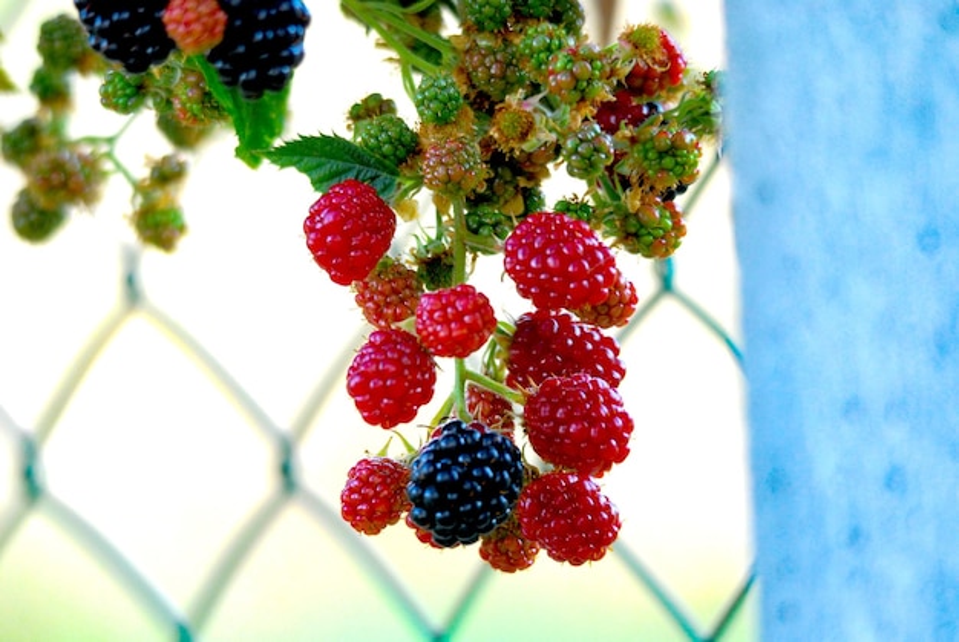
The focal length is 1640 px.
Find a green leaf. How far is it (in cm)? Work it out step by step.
Pixel: (336, 163)
Edge pixels: (265, 152), (399, 178)
Span in pixels = √((399 - 265)² + (178 - 152)²) = 136 px
True span ≈ 2.5 cm
Distance from the camera = focal length · true span / span in pixels = 1640 · 2.5 / 136 = 30.1 cm
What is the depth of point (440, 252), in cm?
29.7
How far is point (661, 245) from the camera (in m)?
0.292
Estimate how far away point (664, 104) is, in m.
0.305
